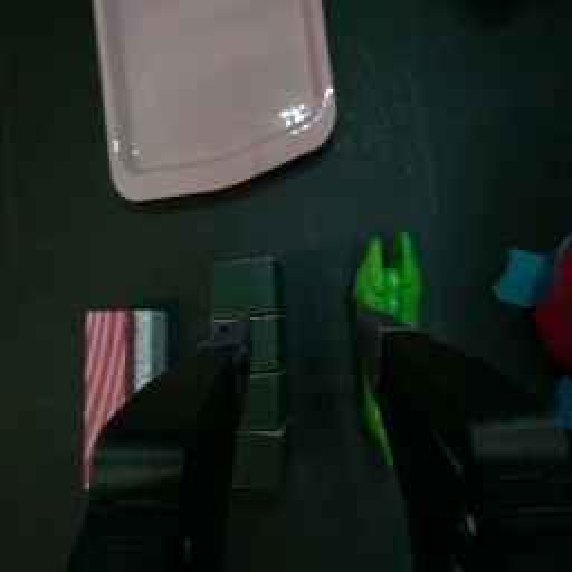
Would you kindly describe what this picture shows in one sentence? A black gripper reaches over a dark surface holding a pale pink tray, a row of dark green blocks, a red-and-white striped object with a grey side, a bright green plastic toy, and a partly visible red and blue item.
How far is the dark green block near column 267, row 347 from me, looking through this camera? approximately 17.7 cm
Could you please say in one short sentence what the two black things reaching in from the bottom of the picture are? They are the fingers of a gripper.
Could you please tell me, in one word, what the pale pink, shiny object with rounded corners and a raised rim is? Tray
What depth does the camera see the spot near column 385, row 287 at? approximately 18.0 cm
